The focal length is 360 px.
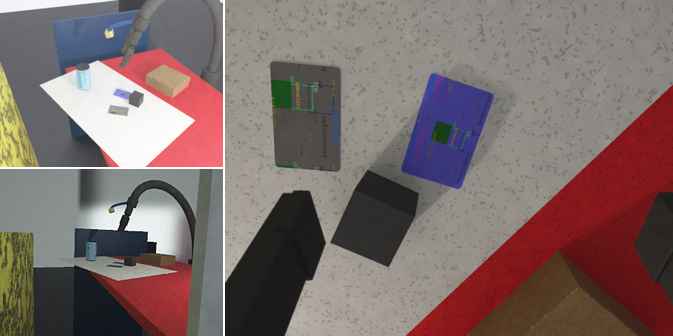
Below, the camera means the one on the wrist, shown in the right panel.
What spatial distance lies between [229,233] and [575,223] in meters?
0.311

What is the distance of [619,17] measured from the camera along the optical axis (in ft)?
0.901

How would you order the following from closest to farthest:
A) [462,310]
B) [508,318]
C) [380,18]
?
[380,18]
[508,318]
[462,310]

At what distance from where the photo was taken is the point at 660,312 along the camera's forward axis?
356 millimetres

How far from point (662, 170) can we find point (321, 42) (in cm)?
30.2

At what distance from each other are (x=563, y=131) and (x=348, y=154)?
0.181 meters

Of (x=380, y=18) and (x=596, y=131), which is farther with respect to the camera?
(x=596, y=131)

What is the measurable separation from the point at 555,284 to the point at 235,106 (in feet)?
0.985

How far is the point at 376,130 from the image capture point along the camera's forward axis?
0.297m

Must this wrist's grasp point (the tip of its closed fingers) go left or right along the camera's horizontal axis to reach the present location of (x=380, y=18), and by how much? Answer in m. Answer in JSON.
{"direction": "left", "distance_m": 0.063}

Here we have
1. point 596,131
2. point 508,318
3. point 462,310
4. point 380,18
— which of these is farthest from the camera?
point 462,310

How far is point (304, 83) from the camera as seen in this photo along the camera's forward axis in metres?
0.284

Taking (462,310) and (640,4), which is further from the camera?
(462,310)

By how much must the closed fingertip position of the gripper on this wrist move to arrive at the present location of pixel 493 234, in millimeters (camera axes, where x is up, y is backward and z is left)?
(-44, -207, -30)

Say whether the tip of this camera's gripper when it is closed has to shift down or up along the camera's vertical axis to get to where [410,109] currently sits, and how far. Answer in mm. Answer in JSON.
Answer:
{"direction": "up", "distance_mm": 64}

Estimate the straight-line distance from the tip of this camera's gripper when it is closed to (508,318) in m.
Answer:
0.240

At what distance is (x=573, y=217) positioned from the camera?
1.064ft

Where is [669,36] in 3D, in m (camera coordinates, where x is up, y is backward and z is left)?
(0.102, -0.279, -0.171)

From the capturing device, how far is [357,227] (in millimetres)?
269

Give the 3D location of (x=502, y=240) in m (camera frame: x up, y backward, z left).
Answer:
(-0.065, -0.329, -0.048)

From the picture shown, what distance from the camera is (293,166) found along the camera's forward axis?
30.4 centimetres

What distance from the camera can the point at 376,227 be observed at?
0.269 m

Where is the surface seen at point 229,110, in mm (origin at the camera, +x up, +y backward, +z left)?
(46, -290, 177)

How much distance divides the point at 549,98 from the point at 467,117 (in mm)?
69

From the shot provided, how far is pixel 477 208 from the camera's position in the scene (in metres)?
0.319
